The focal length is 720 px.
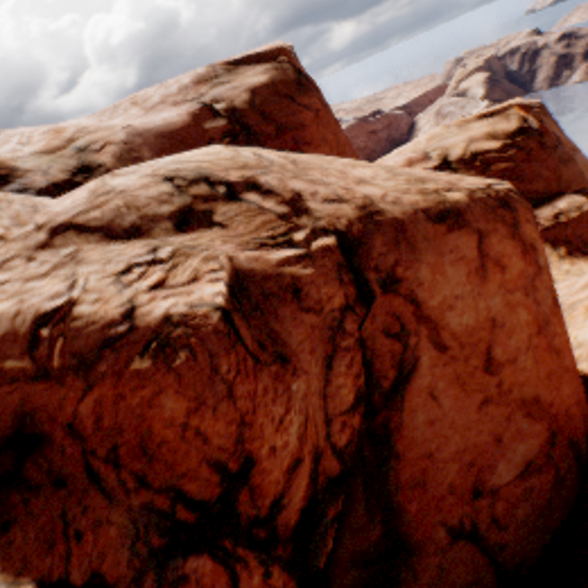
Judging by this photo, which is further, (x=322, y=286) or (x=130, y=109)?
(x=130, y=109)

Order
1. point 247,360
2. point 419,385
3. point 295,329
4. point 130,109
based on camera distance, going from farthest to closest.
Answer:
1. point 130,109
2. point 419,385
3. point 295,329
4. point 247,360

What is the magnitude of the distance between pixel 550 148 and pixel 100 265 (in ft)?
104

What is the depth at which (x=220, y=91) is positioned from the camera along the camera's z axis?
25.3 metres

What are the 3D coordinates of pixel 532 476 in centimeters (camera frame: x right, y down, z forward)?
(577, 422, 1972)

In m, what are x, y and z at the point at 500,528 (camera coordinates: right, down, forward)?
(4.76, 5.25, 19.07)

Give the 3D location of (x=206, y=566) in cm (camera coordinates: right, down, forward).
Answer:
(-154, 434, 1307)

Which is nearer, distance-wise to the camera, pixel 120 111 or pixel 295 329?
pixel 295 329

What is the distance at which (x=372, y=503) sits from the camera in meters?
17.2

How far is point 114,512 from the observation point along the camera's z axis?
12.5 m

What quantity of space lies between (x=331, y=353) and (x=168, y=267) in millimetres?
3756

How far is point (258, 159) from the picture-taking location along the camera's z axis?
66.2 feet

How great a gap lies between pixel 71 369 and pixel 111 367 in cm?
72

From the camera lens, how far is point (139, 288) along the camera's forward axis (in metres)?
14.1

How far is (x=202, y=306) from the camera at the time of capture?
13572 mm

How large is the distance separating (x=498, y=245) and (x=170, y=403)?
1127 cm

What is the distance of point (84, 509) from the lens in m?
12.4

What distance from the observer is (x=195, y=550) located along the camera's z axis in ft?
42.7

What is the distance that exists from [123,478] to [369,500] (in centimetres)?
634

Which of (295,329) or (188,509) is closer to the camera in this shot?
(188,509)

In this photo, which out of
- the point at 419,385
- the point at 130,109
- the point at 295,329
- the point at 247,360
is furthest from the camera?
the point at 130,109

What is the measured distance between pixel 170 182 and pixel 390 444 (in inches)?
309

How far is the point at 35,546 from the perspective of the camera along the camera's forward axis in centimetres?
1182
